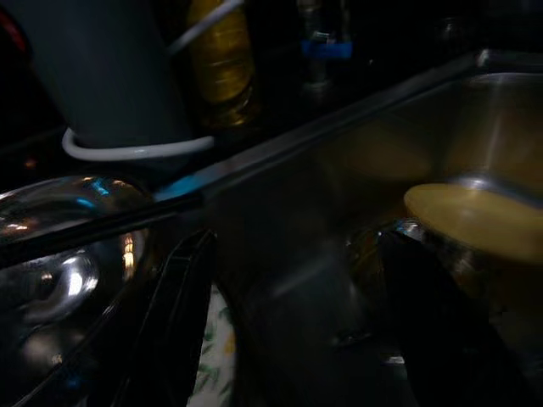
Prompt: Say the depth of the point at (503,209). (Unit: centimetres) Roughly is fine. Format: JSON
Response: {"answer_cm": 50}

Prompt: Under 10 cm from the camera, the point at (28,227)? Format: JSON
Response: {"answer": false}

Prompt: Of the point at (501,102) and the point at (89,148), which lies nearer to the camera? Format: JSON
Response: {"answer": "point at (89,148)"}

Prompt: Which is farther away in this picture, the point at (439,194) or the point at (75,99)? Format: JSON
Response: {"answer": "point at (439,194)"}

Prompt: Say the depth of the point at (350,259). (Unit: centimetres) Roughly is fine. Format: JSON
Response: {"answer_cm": 46}

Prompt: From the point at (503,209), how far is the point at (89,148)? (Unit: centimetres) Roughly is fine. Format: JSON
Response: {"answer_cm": 55}

